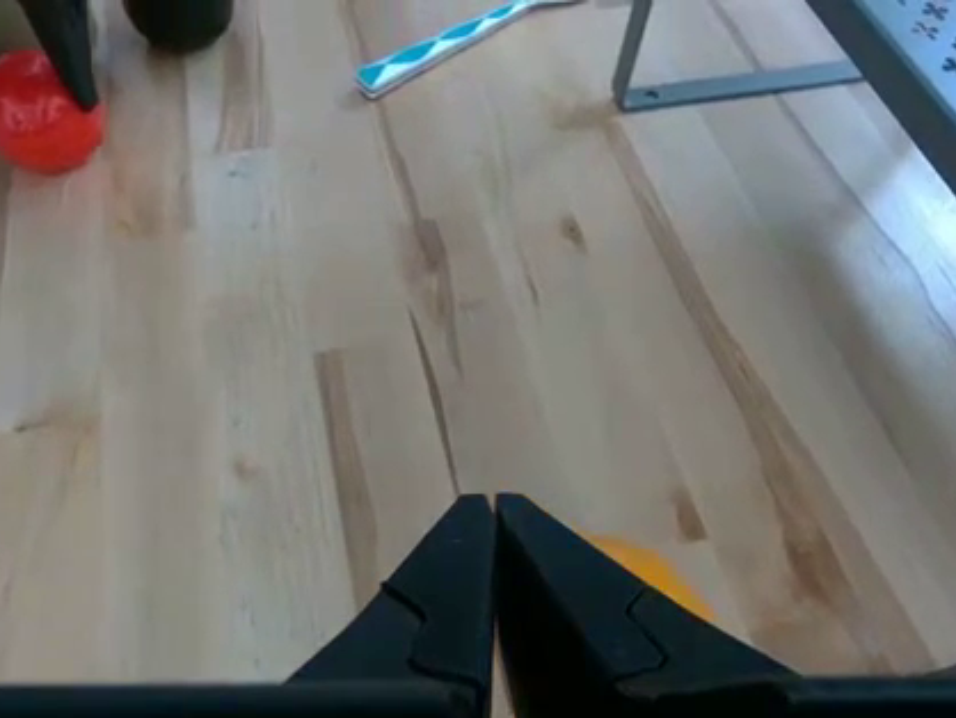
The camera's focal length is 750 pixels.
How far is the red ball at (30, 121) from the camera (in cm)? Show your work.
Actual span ≈ 4.2 cm
Opposite edges: (2, 155), (61, 86)
Span in pixels = √((61 - 2)² + (155 - 86)²) = 91 px
Depth = focal length · actual span / span in pixels = 750 · 4.2 / 91 = 34.6 cm
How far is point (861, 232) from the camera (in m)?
0.351
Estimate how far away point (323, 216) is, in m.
0.350
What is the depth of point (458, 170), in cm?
36.7
